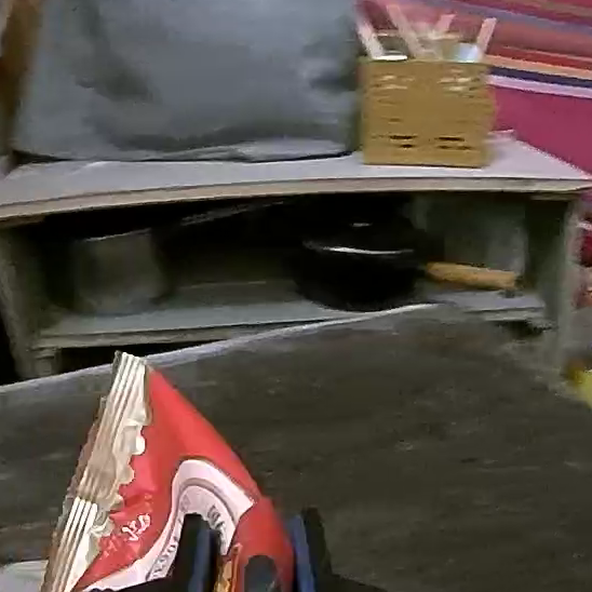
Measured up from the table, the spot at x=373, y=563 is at 0 centimeters.
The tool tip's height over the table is 14 centimeters.
